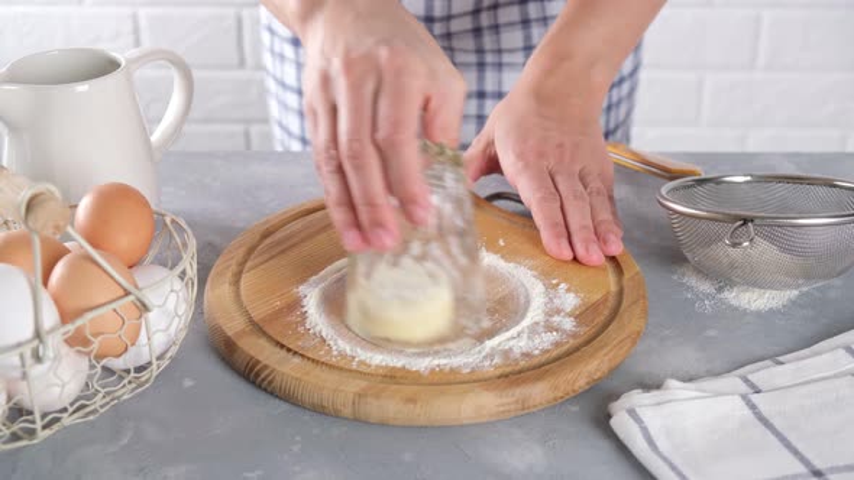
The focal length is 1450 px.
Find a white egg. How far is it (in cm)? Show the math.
Position in the image: (157, 317)
Edge pixels: (138, 366), (168, 269)
Span in the image = √((168 - 138)² + (366 - 269)²) = 102 px
Real span ≈ 5.3 cm
Depth = focal length × real span / span in the image = 1450 × 5.3 / 102 = 75.3 cm
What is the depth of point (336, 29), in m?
0.83
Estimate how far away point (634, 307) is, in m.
0.83
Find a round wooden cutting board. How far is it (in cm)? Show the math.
Position in the image: (408, 393)
Edge pixels: (204, 315), (634, 341)
Span in the image = √((634 - 204)² + (341 - 315)²) = 431 px
Real span ≈ 23.7 cm
Depth = focal length × real span / span in the image = 1450 × 23.7 / 431 = 79.7 cm
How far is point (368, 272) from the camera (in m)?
0.82
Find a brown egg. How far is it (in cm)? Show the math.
Position in the image: (89, 295)
Edge pixels: (67, 255), (122, 353)
Span in the image = √((122 - 67)² + (353 - 255)²) = 112 px
Real span ≈ 5.5 cm
Depth = focal length × real span / span in the image = 1450 × 5.5 / 112 = 71.2 cm
